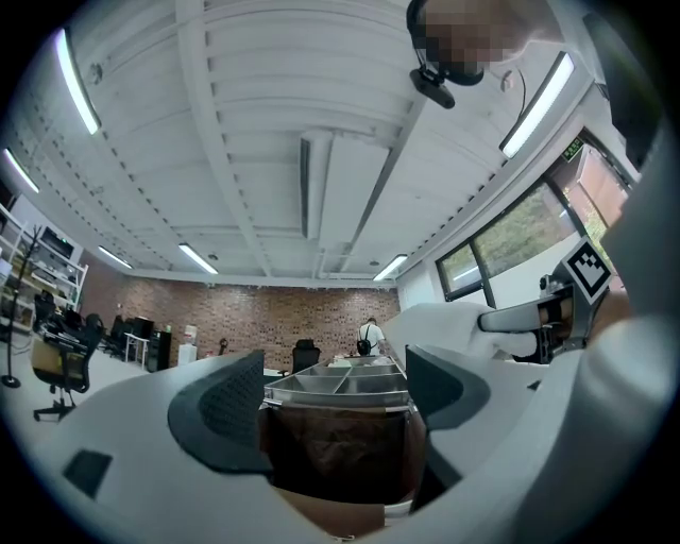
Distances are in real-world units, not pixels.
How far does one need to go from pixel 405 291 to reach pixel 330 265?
2.10m

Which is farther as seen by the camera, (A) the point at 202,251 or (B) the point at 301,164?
(A) the point at 202,251

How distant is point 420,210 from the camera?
7.414ft

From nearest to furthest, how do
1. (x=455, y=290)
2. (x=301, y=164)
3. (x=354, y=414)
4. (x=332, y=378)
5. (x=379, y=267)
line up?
1. (x=354, y=414)
2. (x=332, y=378)
3. (x=301, y=164)
4. (x=455, y=290)
5. (x=379, y=267)

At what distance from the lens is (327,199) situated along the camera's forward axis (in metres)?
1.60

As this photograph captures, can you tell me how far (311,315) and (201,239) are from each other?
2867 millimetres

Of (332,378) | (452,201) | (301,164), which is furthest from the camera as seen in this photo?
(452,201)

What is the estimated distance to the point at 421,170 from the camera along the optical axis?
160.9 centimetres

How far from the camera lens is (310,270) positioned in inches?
150.80

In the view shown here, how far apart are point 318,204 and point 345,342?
314.3cm

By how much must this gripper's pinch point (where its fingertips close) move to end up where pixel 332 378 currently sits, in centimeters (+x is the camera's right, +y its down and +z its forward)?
(-2.9, 37.3, 43.7)

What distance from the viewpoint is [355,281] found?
4.24m

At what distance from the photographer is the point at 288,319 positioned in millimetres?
3575

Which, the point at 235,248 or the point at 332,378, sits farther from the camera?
the point at 235,248

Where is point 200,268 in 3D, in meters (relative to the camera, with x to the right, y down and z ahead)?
(-3.481, -0.014, 3.336)

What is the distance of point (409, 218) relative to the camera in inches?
95.28

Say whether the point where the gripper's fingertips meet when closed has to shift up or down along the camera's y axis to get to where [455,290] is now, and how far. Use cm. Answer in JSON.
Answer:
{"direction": "down", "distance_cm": 38.1}

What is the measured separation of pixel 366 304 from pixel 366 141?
360.3cm

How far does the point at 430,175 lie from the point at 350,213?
114.6 cm

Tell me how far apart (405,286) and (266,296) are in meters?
3.57

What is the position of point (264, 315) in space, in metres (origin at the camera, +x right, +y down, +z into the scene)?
(-1.728, 1.091, 3.501)

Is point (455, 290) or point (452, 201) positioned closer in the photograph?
point (452, 201)

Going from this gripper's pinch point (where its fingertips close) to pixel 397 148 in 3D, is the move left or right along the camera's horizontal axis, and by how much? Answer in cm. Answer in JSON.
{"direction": "right", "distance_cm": 57.8}

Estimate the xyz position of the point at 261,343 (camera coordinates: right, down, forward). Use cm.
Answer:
(-170.9, 170.1, 323.7)

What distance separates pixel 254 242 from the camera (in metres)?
2.61

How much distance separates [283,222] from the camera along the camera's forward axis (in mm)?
2388

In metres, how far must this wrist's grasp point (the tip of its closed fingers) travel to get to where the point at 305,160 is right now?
1.51
